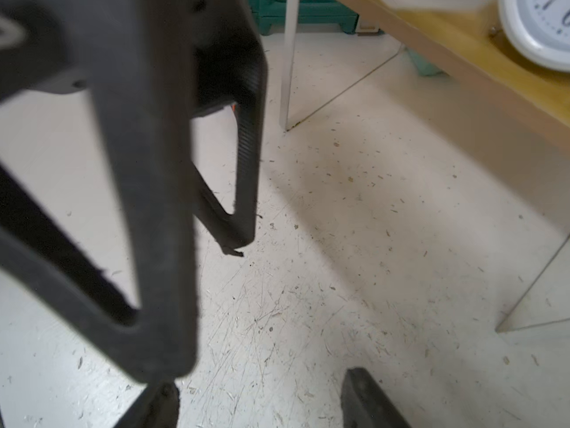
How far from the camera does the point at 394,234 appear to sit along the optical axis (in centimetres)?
30.5

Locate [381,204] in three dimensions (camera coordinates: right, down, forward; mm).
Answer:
(97, -8, 319)

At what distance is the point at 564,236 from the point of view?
324mm

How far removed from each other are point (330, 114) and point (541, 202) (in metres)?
0.237

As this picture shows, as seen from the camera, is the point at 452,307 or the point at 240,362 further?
the point at 452,307

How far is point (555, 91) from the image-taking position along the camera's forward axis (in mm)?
168

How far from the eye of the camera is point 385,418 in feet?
0.237

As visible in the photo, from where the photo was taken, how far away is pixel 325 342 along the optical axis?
0.254 m

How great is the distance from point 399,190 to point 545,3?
184mm

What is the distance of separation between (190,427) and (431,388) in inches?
7.59

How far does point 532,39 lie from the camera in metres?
0.166

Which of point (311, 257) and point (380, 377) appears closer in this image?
point (380, 377)

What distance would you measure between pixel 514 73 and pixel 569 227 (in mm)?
242

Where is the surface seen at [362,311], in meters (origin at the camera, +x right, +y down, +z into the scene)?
(0.067, 0.081, 0.269)

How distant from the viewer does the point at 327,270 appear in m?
0.282

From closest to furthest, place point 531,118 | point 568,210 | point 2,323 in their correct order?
point 531,118, point 2,323, point 568,210

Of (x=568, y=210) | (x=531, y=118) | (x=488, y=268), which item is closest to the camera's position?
(x=531, y=118)

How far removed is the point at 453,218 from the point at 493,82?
0.578ft

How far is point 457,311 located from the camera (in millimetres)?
279

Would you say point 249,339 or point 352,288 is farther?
point 352,288

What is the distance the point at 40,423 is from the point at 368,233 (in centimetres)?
31.5

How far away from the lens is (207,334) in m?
0.246

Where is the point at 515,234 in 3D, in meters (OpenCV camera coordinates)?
(0.227, 0.019, 0.320)
